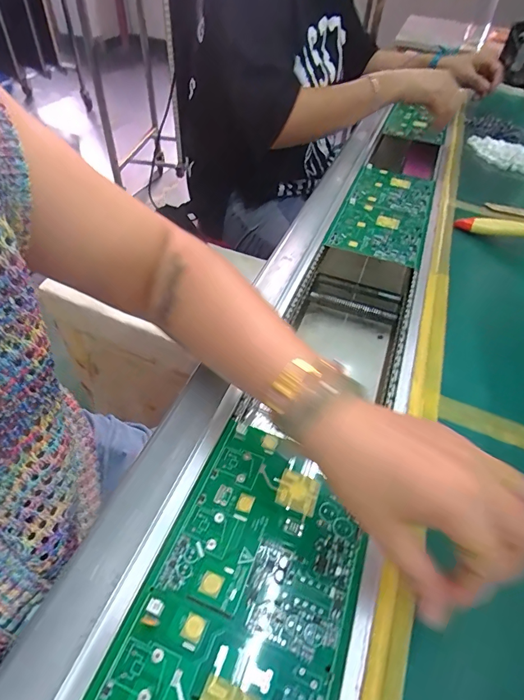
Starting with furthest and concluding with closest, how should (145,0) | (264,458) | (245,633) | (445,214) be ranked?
(145,0)
(445,214)
(264,458)
(245,633)

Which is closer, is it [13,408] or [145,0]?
[13,408]

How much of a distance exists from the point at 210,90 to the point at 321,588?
3.029ft

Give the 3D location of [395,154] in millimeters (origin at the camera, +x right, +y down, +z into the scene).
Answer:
(294, -429, 877)

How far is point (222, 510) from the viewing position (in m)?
0.280

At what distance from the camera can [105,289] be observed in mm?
310

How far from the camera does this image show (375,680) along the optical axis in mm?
213

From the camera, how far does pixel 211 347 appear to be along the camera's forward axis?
289mm

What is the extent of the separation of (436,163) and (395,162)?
125mm

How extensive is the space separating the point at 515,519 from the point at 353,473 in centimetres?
7.9

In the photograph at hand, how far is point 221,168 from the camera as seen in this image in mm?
919

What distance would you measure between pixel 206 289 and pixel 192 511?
16.0cm

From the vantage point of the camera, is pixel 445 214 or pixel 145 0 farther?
pixel 145 0

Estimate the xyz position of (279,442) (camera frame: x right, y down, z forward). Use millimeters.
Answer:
(14, 74, 318)

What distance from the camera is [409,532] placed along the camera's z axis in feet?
0.645

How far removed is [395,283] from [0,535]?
2.039ft

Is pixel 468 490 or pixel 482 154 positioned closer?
pixel 468 490

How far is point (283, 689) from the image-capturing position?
0.218 metres

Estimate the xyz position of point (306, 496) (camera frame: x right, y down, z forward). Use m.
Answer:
(0.032, 0.106, 0.290)

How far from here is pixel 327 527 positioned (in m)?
0.277

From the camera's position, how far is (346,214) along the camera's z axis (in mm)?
571

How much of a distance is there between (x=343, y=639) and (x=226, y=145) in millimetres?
883

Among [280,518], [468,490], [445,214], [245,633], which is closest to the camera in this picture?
[468,490]
